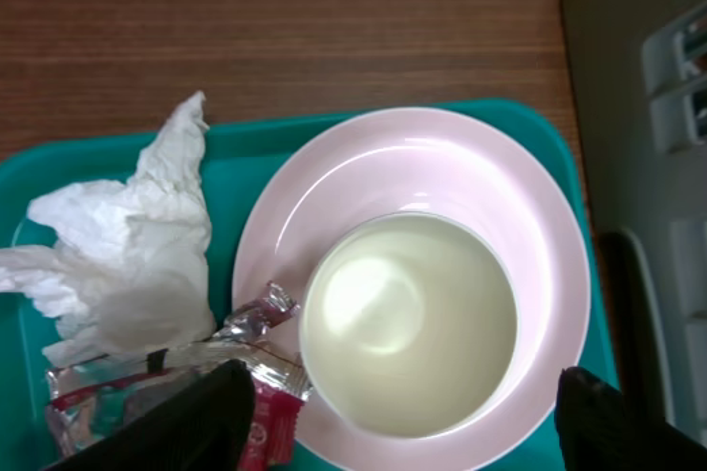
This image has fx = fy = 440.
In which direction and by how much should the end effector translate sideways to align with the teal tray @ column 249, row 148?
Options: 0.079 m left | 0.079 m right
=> 0.079 m left
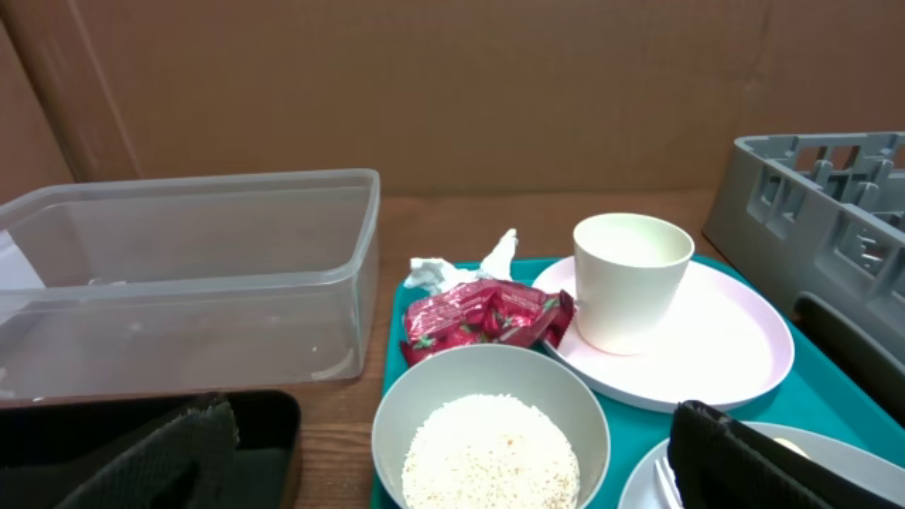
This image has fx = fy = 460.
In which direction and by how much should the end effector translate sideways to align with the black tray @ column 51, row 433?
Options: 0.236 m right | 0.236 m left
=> 0.236 m left
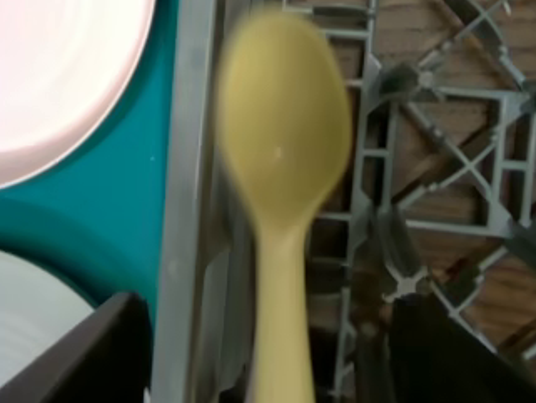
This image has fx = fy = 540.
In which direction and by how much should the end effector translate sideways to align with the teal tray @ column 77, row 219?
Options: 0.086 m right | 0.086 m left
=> 0.086 m left
